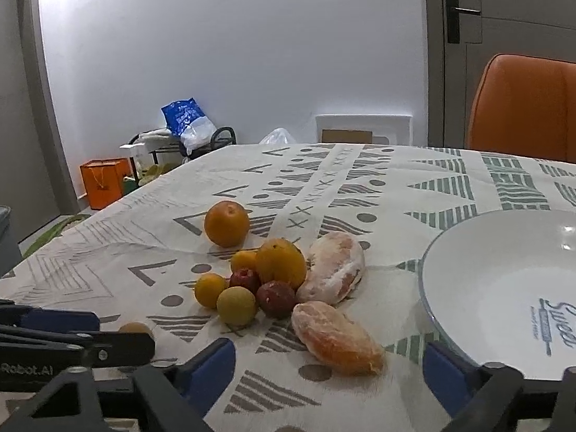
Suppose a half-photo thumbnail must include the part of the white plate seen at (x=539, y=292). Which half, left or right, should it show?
right
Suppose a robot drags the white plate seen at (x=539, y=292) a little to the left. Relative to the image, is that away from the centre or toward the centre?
toward the centre
